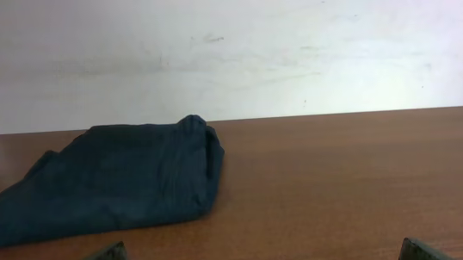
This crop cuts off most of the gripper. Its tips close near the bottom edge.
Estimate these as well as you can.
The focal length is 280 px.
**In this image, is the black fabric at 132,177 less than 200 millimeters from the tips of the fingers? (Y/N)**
N

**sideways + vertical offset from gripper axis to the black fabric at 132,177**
left by 179 millimeters / down by 119 millimeters

